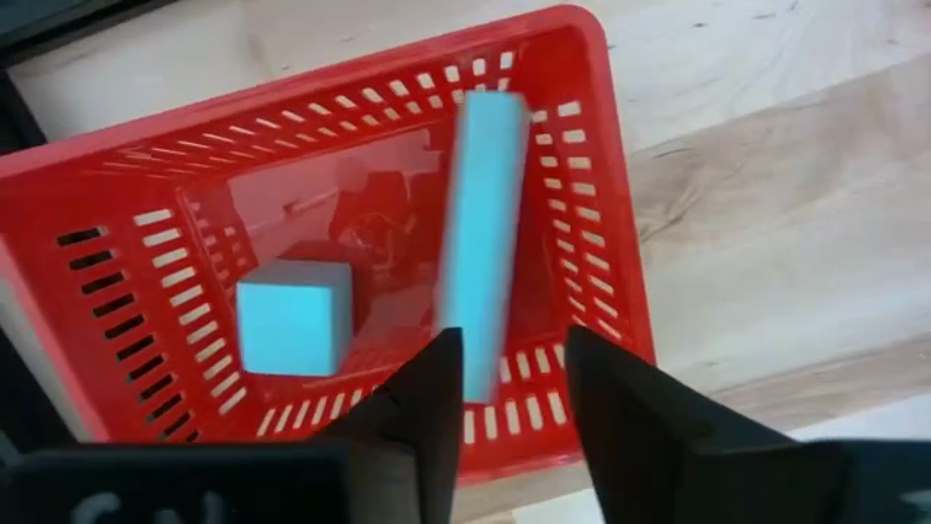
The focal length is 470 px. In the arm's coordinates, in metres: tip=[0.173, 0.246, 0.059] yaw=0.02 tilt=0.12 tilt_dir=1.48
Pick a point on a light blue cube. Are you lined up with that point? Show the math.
Light blue cube: at (294, 316)
Going straight down, the gripper lands at: (503, 308)
Offset right in the image ≈ -0.064 m
Offset up in the image ≈ -0.004 m
Image right, in the arm's axes = (cos(yaw), sin(yaw)) = (cos(0.02), sin(0.02)) = (1.000, 0.020)
Image up, in the arm's axes = (-sin(yaw), cos(yaw)) = (-0.020, 1.000)
Move = offset right × image right + offset up × image up = -0.064 × (1.000, 0.020) + (-0.004) × (-0.020, 1.000) = (-0.064, -0.005) m
Target = tip + move = (0.173, 0.246) + (-0.064, -0.005) = (0.109, 0.241) m
Length of the move = √((-0.064)² + (-0.005)²) = 0.064 m
Lined up (within 0.02 m)? 0.064 ≥ 0.02, so no
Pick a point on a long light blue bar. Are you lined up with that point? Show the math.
Long light blue bar: at (488, 219)
Going straight down, the gripper lands at: (503, 308)
Offset right in the image ≈ -0.005 m
Offset up in the image ≈ 0.026 m
Image right, in the arm's axes = (cos(yaw), sin(yaw)) = (cos(0.02), sin(0.02)) = (1.000, 0.020)
Image up, in the arm's axes = (-sin(yaw), cos(yaw)) = (-0.020, 1.000)
Move = offset right × image right + offset up × image up = -0.005 × (1.000, 0.020) + 0.026 × (-0.020, 1.000) = (-0.006, 0.026) m
Target = tip + move = (0.173, 0.246) + (-0.006, 0.026) = (0.167, 0.272) m
Length of the move = √((-0.006)² + 0.026²) = 0.027 m
Lined up (within 0.02 m)? 0.027 ≥ 0.02, so no
